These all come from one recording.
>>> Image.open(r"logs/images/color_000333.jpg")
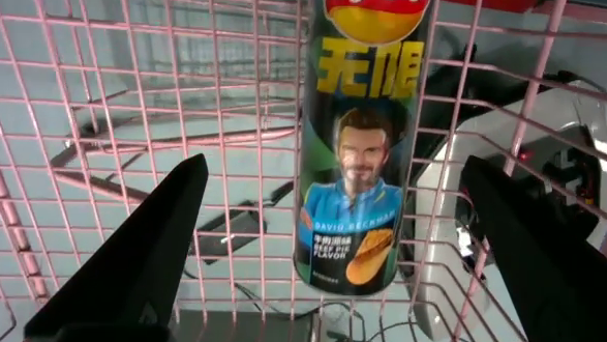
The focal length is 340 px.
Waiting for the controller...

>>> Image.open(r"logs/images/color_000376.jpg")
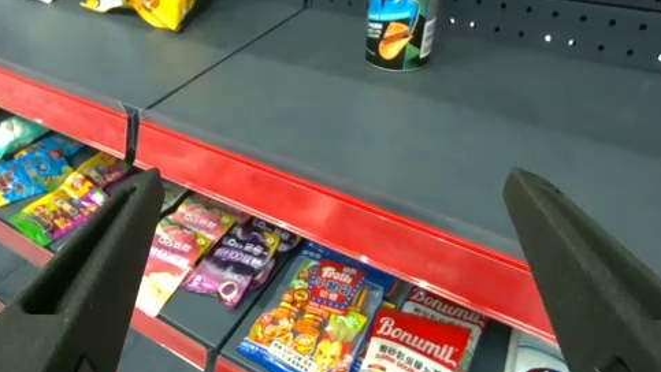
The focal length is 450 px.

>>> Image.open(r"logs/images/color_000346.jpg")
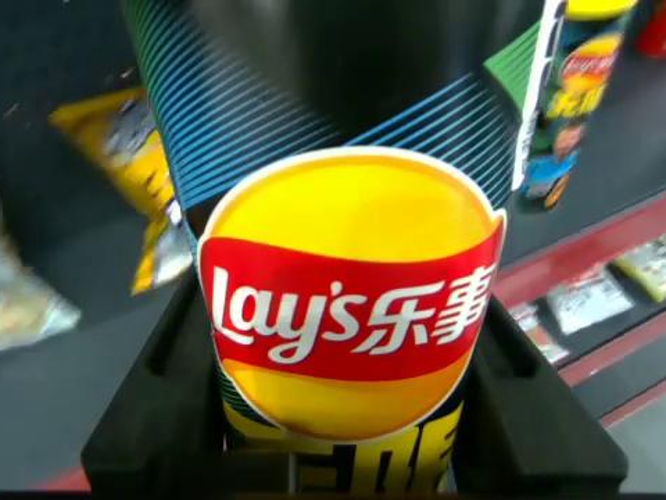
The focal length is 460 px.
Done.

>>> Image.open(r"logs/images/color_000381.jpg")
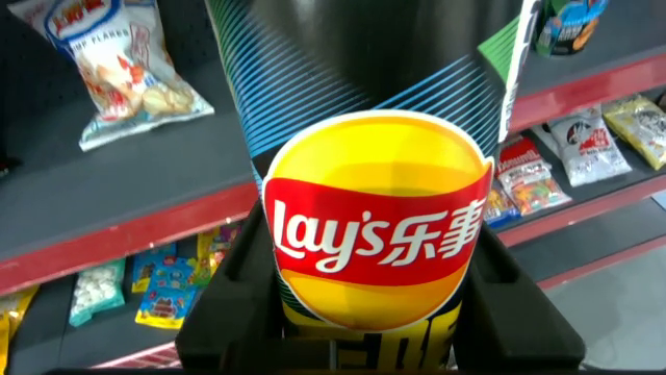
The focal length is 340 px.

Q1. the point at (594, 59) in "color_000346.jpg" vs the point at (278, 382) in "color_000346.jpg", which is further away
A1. The point at (594, 59) in "color_000346.jpg".

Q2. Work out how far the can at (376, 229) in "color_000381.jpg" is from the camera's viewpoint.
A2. 2.1 in.

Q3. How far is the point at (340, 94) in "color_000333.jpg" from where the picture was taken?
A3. 5.9 in.

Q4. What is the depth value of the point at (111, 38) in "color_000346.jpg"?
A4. 16.7 in.

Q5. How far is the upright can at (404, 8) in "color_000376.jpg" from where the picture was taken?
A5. 15.7 in.

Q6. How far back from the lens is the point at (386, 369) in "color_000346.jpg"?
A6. 2.6 in.

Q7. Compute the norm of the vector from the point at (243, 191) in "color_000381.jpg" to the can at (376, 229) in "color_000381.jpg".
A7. 14.0 in.

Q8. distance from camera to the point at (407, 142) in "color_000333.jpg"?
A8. 6.4 in.

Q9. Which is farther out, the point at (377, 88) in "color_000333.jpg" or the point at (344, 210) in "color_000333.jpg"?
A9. The point at (344, 210) in "color_000333.jpg".

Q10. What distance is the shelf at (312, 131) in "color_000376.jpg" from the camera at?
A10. 14.0 in.

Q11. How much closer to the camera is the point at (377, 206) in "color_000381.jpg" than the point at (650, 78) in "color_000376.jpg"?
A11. 15.6 in.

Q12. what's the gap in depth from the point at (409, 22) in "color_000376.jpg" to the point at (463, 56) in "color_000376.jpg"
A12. 2.6 in.

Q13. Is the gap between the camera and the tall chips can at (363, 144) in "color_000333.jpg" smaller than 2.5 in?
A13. No.

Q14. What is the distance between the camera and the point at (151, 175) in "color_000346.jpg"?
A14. 16.1 in.

